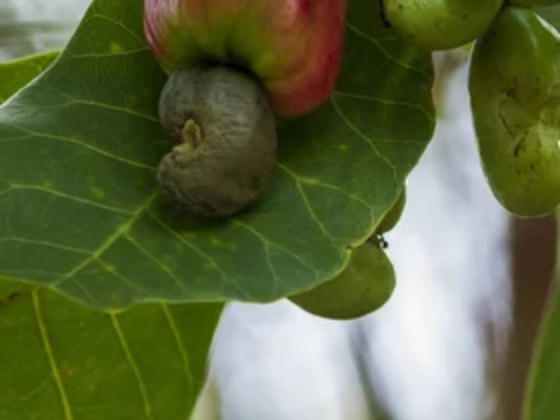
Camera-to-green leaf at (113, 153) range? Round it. 0.43 m
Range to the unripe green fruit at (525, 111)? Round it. 0.43 m
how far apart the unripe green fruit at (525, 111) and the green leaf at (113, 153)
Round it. 0.08 m
